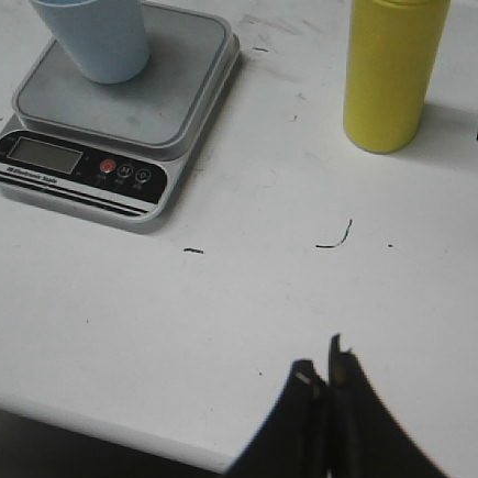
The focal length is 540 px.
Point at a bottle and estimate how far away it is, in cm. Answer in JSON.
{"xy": [397, 33], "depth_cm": 33.4}
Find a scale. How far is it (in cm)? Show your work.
Location: (101, 151)
Opposite edges: (32, 69), (199, 144)
Size in the image = sqrt((199 - 32)^2 + (144 - 69)^2) = 183 px
Real size ≈ 14.7 cm
Distance from the camera = focal length * real size / size in the image = 540 * 14.7 / 183 = 43.4 cm
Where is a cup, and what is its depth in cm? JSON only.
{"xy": [101, 33], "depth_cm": 37.6}
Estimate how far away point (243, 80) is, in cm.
48.3
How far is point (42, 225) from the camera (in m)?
0.413
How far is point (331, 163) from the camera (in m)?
0.443
